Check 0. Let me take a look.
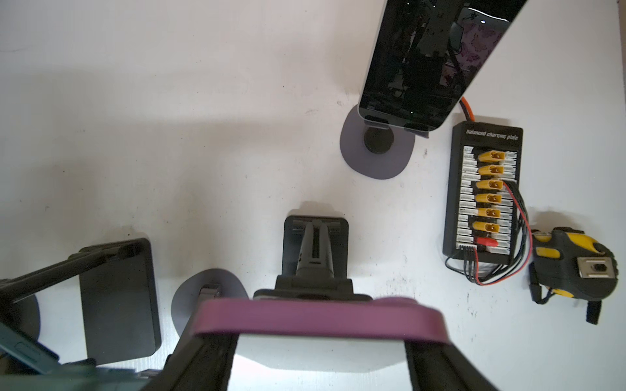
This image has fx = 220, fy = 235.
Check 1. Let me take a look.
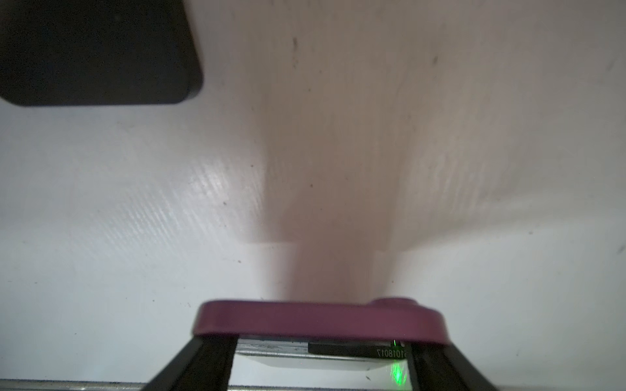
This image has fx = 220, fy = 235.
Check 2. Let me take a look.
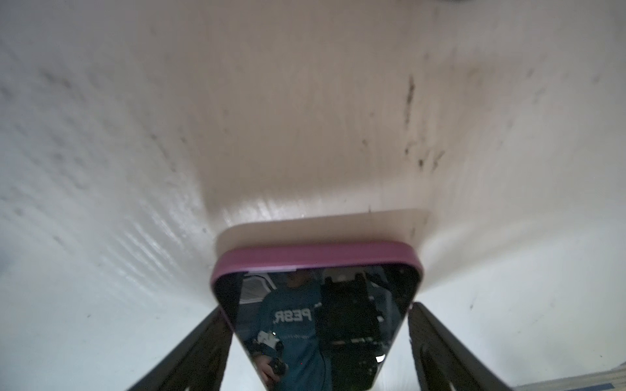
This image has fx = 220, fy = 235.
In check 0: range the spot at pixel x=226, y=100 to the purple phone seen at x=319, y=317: 9.9 inches
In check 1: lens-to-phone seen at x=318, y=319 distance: 2.1 inches
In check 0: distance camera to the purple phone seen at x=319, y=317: 2.2 inches
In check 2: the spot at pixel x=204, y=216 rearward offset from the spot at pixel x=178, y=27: 1.0 inches
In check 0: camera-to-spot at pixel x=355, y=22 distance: 10.0 inches
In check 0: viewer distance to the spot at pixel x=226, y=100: 9.7 inches
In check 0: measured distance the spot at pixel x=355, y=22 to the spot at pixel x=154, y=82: 9.3 inches
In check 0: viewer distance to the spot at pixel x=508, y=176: 9.2 inches
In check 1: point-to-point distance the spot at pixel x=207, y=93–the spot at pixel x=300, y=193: 2.0 inches
